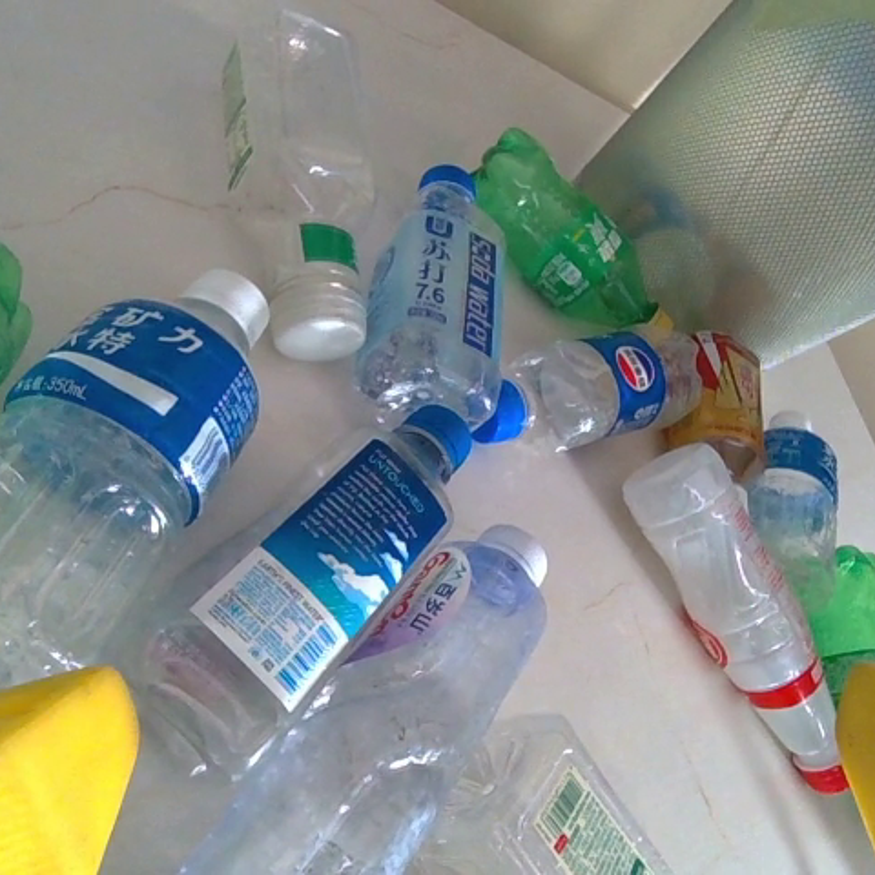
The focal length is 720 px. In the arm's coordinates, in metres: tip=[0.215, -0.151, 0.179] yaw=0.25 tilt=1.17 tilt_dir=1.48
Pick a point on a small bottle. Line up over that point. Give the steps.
Small bottle: at (746, 615)
Going straight down, the gripper lands at: (128, 823)
Offset right in the image ≈ 0.266 m
Offset up in the image ≈ 0.107 m
Image right, in the arm's axes = (cos(yaw), sin(yaw)) = (cos(0.25), sin(0.25)) = (0.969, 0.247)
Image up, in the arm's axes = (-sin(yaw), cos(yaw)) = (-0.247, 0.969)
Move = offset right × image right + offset up × image up = 0.266 × (0.969, 0.247) + 0.107 × (-0.247, 0.969) = (0.231, 0.169) m
Goal = tip + move = (0.215, -0.151) + (0.231, 0.169) = (0.446, 0.018) m
Length of the move = √(0.231² + 0.169²) = 0.286 m
Lined up to begin with (within 0.02 m)? 0.286 ≥ 0.02, so no
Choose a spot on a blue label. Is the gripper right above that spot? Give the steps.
Blue label: at (141, 363)
Going straight down, the gripper lands at: (128, 823)
Offset right in the image ≈ -0.041 m
Offset up in the image ≈ 0.109 m
Image right, in the arm's axes = (cos(yaw), sin(yaw)) = (cos(0.25), sin(0.25)) = (0.969, 0.247)
Image up, in the arm's axes = (-sin(yaw), cos(yaw)) = (-0.247, 0.969)
Move = offset right × image right + offset up × image up = -0.041 × (0.969, 0.247) + 0.109 × (-0.247, 0.969) = (-0.067, 0.095) m
Goal = tip + move = (0.215, -0.151) + (-0.067, 0.095) = (0.148, -0.056) m
Length of the move = √((-0.067)² + 0.095²) = 0.116 m
Lined up (within 0.02 m)? 0.116 ≥ 0.02, so no
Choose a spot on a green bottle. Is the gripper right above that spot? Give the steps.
Green bottle: at (571, 254)
Going straight down, the gripper lands at: (128, 823)
Offset right in the image ≈ 0.158 m
Offset up in the image ≈ 0.300 m
Image right, in the arm's axes = (cos(yaw), sin(yaw)) = (cos(0.25), sin(0.25)) = (0.969, 0.247)
Image up, in the arm's axes = (-sin(yaw), cos(yaw)) = (-0.247, 0.969)
Move = offset right × image right + offset up × image up = 0.158 × (0.969, 0.247) + 0.300 × (-0.247, 0.969) = (0.079, 0.330) m
Goal = tip + move = (0.215, -0.151) + (0.079, 0.330) = (0.294, 0.179) m
Length of the move = √(0.079² + 0.330²) = 0.339 m
Lined up (within 0.02 m)? 0.339 ≥ 0.02, so no
